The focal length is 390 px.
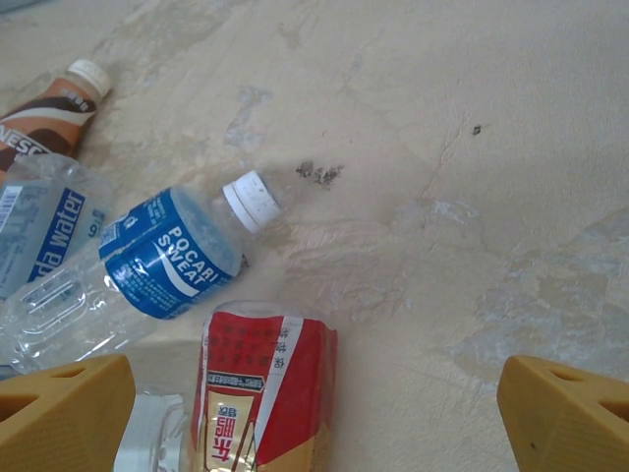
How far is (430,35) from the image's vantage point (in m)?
0.268

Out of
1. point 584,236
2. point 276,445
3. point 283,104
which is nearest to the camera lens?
point 276,445

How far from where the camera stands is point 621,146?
0.203 meters

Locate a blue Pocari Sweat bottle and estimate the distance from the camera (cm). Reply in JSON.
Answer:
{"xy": [172, 256], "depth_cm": 19.0}

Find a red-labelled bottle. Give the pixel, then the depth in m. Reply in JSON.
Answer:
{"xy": [265, 393], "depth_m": 0.151}

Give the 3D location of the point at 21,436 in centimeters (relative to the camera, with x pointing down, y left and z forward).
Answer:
(3.2, 4.6, 6.1)

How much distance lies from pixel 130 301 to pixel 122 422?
4.49 inches

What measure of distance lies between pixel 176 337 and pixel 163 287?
0.057 metres

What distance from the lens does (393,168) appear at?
23.8 cm

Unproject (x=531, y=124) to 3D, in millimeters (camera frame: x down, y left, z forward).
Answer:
(-63, -127, 222)

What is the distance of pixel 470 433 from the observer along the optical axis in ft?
0.575

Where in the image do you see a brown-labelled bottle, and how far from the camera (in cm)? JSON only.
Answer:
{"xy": [49, 108], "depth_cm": 30.2}

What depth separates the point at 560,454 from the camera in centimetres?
7.2

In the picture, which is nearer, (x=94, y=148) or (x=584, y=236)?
(x=584, y=236)

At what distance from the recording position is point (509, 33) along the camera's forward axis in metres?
0.250

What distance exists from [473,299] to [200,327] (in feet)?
0.513

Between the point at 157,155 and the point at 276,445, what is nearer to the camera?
the point at 276,445

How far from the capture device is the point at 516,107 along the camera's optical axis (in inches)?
9.01

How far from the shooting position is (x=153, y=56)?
0.353 m

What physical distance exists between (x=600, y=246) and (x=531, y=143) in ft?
0.220
